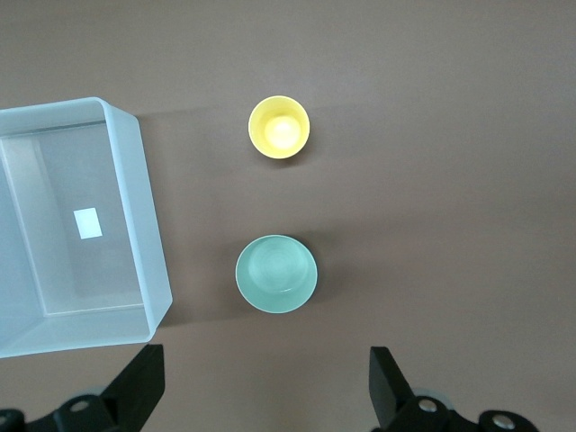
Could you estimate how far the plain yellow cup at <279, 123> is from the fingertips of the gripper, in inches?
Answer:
The plain yellow cup at <279, 123> is 15.7 in away.
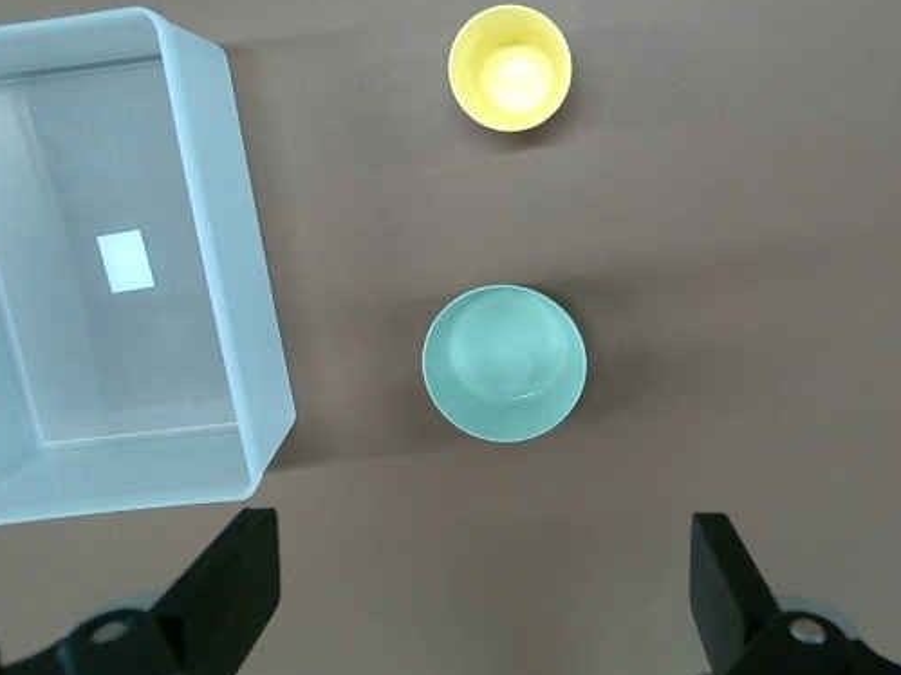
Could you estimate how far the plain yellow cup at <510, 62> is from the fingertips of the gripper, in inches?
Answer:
The plain yellow cup at <510, 62> is 15.7 in away.
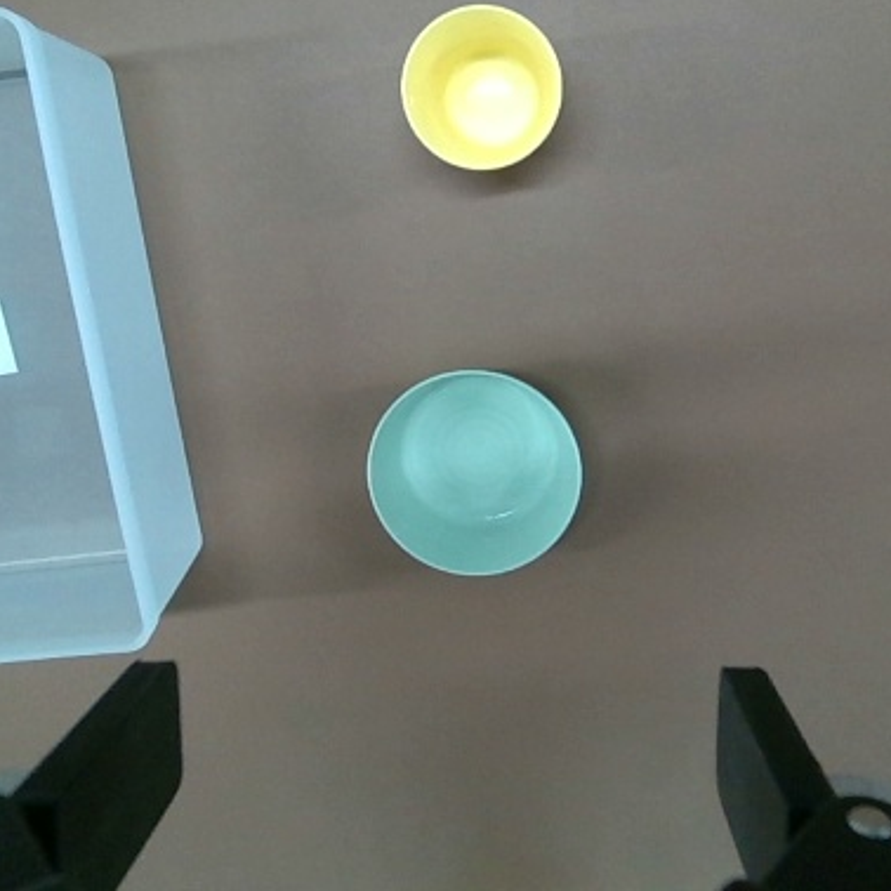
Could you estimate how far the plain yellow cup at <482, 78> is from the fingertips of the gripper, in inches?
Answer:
The plain yellow cup at <482, 78> is 15.7 in away.
